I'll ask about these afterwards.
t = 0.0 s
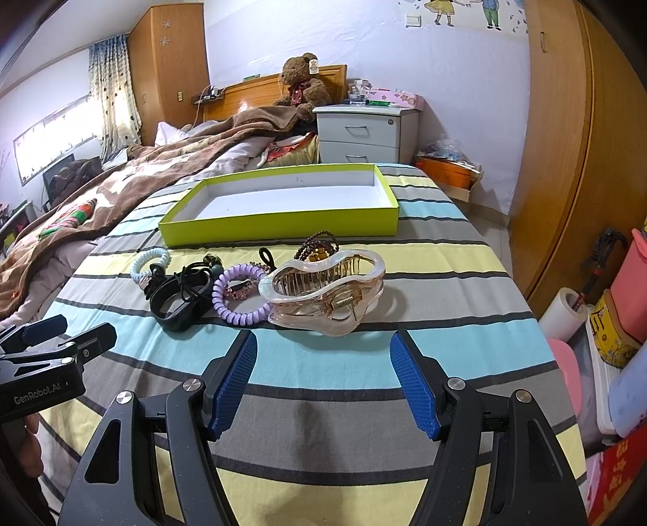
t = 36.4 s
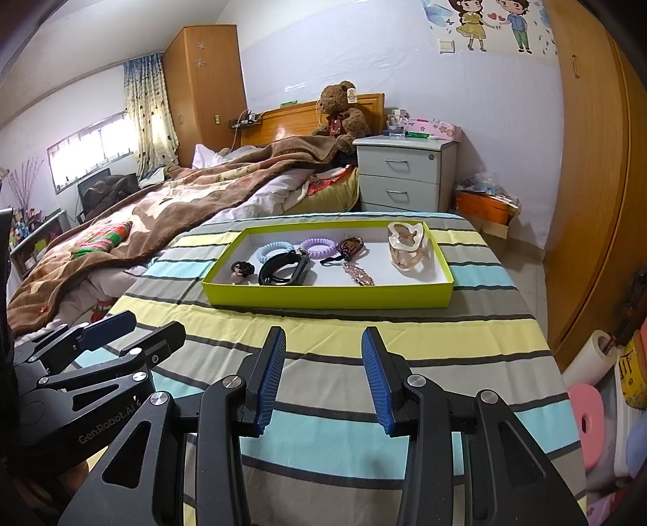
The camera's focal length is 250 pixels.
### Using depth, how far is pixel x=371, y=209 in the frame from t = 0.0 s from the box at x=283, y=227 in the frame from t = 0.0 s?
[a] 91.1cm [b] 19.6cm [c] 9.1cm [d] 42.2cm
c

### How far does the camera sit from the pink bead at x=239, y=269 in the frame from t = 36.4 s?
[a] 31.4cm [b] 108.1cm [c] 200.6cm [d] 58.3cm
a

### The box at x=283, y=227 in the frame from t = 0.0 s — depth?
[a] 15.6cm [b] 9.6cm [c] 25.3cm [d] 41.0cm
c

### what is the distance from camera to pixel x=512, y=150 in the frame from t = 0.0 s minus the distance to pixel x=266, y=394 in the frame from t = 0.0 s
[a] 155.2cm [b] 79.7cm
b

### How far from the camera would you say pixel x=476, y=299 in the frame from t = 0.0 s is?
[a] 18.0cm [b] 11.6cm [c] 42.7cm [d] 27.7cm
a

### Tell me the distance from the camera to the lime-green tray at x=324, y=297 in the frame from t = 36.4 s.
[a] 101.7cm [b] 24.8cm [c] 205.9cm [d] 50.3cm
b

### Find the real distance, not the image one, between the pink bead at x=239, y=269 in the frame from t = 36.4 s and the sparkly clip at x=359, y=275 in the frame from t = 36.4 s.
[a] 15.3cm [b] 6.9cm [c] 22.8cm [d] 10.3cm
a

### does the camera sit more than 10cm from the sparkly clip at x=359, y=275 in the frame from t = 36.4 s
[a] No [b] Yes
b

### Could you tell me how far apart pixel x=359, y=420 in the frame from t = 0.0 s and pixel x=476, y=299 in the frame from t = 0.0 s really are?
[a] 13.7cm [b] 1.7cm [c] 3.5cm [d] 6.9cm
a

